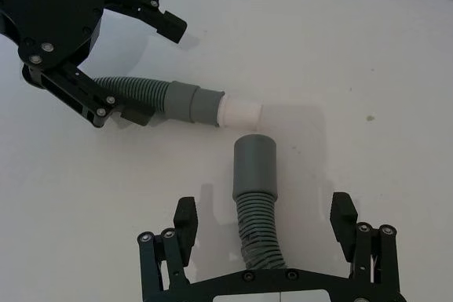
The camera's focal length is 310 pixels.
**Question:** Find a plain cuff. Give the pixel, then the depth in centimetres.
**Answer:** (255, 163), 17 cm

**Question:** distance from camera to the plain-cuffed hose at pixel (258, 231) (centimetres)? Roughly is fine.
**Answer:** The plain-cuffed hose at pixel (258, 231) sits about 15 cm away.

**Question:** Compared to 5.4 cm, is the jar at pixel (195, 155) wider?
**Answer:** This photo doesn't show any jar.

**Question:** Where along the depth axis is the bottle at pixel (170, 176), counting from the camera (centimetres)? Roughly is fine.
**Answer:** I can't find the bottle in this picture.

